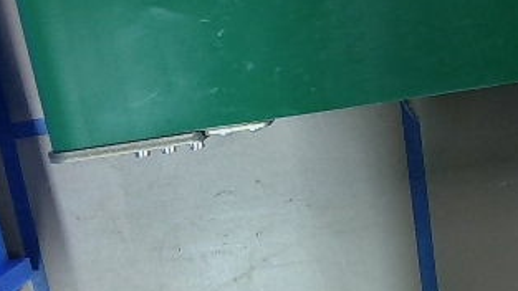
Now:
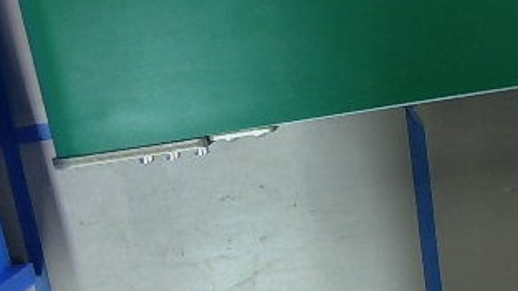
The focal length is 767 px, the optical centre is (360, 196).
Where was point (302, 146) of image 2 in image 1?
[297, 141]
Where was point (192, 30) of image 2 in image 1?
[188, 25]
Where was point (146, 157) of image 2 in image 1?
[141, 152]
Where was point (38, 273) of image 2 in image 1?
[35, 268]
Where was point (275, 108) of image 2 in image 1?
[272, 103]
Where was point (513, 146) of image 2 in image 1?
[509, 141]
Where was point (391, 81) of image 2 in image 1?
[386, 77]
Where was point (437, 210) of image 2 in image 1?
[433, 206]
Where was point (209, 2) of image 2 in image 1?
out of view
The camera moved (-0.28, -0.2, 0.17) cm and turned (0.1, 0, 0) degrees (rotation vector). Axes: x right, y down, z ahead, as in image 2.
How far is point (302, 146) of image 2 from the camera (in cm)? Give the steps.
Same point in image 1: (297, 141)
Lens distortion: small
Without the rotation = (297, 141) rotated by (-0.1, 0, 0) degrees = (297, 142)
Parallax in x = 297 - 302 = -5 px, too small to triangulate
Depth by eye ~ 45.6 cm
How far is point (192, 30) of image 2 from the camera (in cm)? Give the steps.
Same point in image 1: (188, 25)
Lens distortion: small
Without the rotation = (188, 25) rotated by (-0.1, 0, 0) degrees = (188, 26)
Parallax in x = 188 - 192 = -4 px, too small to triangulate
Depth by eye ~ 37.4 cm
